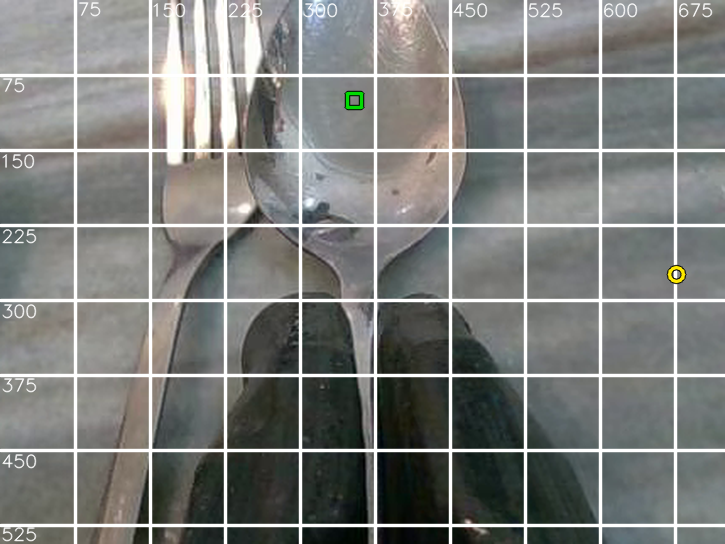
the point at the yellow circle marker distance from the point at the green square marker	6.4 centimeters
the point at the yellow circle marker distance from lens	10.3 centimeters
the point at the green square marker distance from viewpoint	13.1 centimeters
